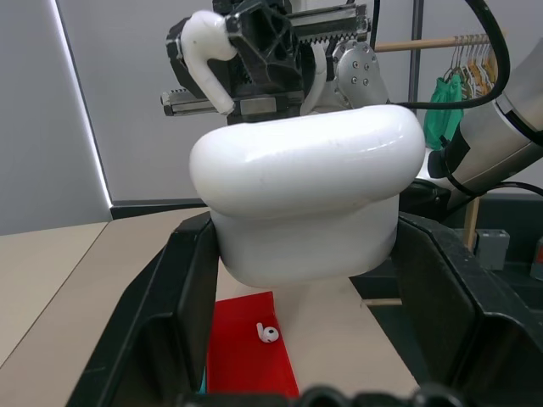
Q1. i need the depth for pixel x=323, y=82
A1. 20.8 centimeters

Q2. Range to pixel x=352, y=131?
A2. 7.2 centimeters

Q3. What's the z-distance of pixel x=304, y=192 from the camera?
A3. 7.2 centimeters

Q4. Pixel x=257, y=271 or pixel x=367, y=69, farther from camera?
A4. pixel x=367, y=69

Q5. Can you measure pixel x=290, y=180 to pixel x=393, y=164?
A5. 2.2 centimeters

